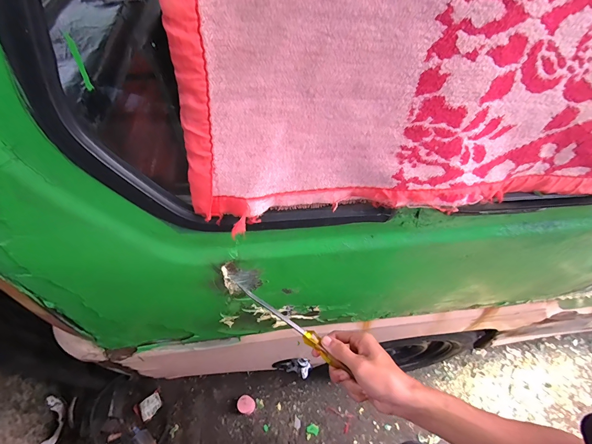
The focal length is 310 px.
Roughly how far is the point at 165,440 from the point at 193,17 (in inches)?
57.41

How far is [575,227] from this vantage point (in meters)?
0.483

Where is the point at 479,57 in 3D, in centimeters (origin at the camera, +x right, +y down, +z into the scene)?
(16.1, -14.5, 27.2)

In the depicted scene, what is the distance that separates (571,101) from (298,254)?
0.355 m

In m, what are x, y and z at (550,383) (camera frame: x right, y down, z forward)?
(1.050, 0.667, 1.271)

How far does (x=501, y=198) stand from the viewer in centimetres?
40.0

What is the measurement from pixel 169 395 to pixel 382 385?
48.81 inches

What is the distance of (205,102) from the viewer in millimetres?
273

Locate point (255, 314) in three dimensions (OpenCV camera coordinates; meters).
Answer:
(-0.073, 0.164, 0.547)

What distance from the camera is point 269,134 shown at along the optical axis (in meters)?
0.300

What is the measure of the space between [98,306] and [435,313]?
0.672m

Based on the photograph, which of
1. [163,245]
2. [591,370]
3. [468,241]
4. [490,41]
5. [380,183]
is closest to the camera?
[490,41]

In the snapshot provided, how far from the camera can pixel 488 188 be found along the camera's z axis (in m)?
0.380

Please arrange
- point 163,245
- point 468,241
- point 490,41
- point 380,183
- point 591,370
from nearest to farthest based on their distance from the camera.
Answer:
point 490,41 < point 380,183 < point 163,245 < point 468,241 < point 591,370

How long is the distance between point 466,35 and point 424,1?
5.0cm

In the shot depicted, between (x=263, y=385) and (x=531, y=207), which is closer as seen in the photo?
(x=531, y=207)

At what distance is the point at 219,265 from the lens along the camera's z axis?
0.421m

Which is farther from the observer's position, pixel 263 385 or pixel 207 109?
pixel 263 385

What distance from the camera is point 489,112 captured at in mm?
312

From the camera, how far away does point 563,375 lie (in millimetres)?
1289

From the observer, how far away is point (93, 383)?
3.908 ft

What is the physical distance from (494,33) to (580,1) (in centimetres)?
8.5

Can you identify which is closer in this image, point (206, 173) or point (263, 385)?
point (206, 173)
